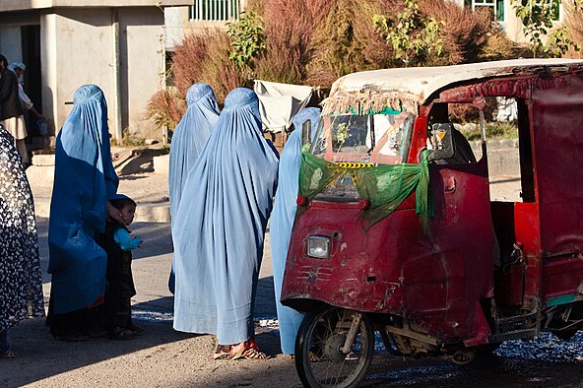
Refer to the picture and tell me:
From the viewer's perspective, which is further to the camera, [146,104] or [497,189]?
[146,104]

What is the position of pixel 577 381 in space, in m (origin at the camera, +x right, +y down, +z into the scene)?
(1.73, 1.13, 7.07)

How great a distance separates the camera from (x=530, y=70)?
6744 millimetres

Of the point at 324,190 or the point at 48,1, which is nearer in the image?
the point at 324,190

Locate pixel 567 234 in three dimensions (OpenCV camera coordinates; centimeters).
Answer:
(164, 24, 693)

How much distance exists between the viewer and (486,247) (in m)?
6.59

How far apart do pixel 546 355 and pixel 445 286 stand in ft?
5.91

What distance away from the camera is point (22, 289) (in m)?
7.53

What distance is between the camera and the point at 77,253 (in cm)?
799

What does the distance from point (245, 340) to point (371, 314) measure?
1.26 metres

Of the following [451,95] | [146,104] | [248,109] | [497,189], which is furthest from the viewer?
[146,104]

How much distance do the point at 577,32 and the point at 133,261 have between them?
663 inches

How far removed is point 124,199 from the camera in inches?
330

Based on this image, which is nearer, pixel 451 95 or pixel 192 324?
pixel 451 95

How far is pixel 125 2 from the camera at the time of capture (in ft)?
69.3

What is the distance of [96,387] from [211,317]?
110 centimetres

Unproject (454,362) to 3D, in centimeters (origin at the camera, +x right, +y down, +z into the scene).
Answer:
(104, 107, 741)

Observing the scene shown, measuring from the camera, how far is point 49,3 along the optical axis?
2037 centimetres

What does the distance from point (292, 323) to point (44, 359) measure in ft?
5.59

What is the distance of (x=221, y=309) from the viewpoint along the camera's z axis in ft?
24.9

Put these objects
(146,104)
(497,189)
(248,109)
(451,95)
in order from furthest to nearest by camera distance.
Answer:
1. (146,104)
2. (497,189)
3. (248,109)
4. (451,95)

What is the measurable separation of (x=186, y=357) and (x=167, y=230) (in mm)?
6560

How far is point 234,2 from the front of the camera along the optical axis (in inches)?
1336
